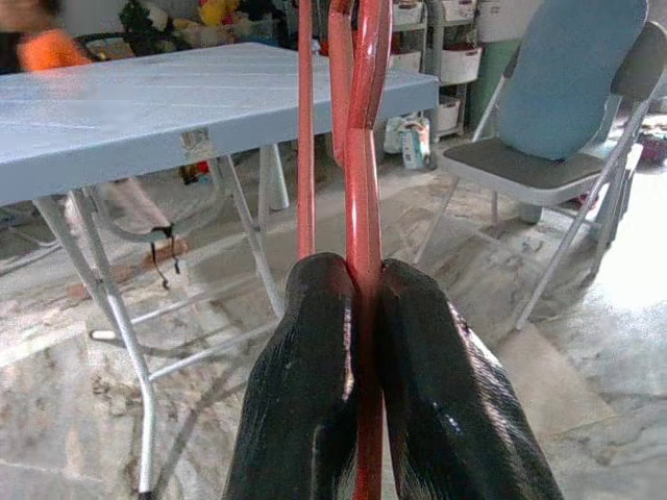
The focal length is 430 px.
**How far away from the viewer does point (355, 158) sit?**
101 mm

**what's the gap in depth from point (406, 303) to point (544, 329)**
1082 mm

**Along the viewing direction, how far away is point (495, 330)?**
1158 mm

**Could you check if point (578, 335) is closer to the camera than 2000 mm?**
Yep

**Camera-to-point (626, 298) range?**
1252 mm

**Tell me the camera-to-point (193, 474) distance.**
883 mm

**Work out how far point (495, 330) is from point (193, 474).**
822 mm

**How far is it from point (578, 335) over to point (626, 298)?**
255 mm

